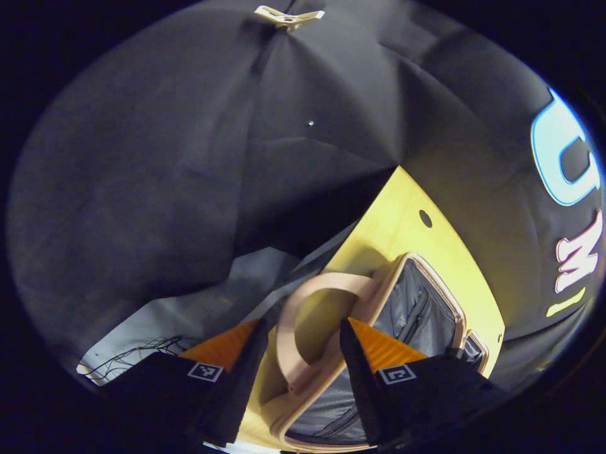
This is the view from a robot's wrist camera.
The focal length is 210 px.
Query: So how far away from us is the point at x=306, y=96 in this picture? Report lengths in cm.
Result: Roughly 29.9 cm.
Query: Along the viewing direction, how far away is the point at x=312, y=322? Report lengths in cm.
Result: Depth: 18.4 cm.
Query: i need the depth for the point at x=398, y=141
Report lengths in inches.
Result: The depth is 17.5 in.
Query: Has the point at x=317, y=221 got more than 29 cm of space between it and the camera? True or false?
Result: true
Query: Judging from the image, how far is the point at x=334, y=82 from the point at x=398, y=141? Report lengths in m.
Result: Roughly 0.253 m in a straight line.
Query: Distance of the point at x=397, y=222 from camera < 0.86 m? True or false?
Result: true
